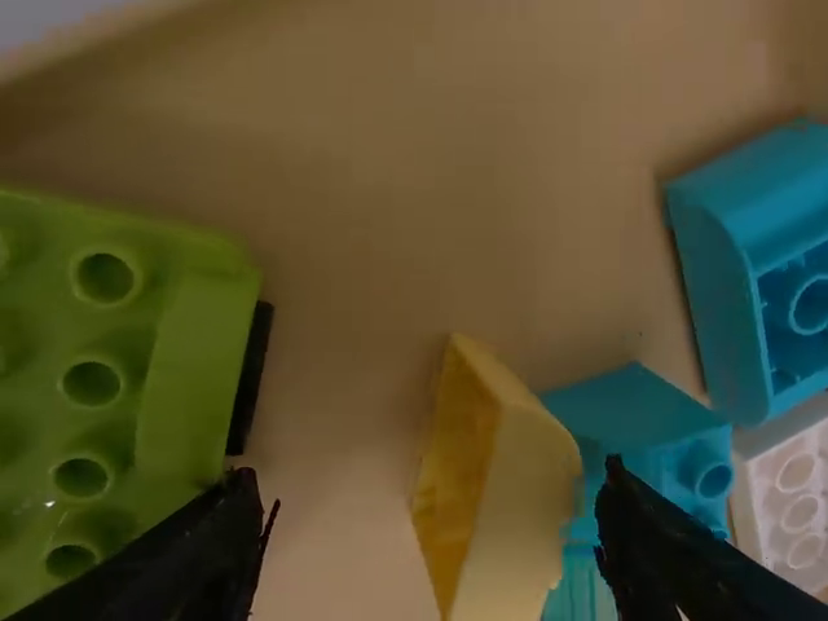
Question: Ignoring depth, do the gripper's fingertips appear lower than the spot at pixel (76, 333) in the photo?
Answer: Yes.

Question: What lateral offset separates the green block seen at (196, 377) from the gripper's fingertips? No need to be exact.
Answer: That's 4 cm to the left.

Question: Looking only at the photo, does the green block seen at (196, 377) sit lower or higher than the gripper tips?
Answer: In the photo, the green block seen at (196, 377) appears higher than the gripper tips.

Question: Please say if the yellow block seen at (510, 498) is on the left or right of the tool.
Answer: Right, judging by the image.

